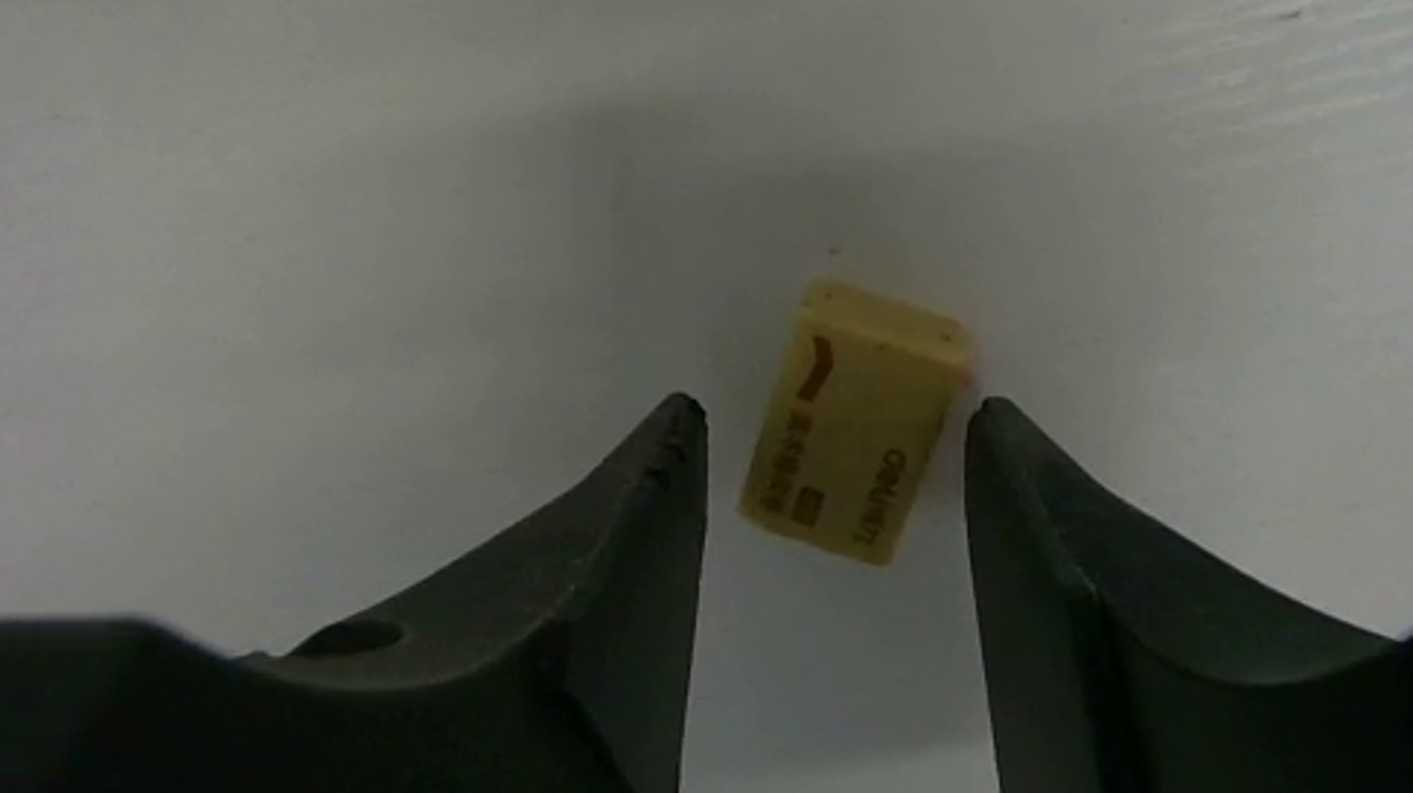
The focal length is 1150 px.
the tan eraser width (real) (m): 0.022
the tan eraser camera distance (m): 0.145
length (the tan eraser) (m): 0.035
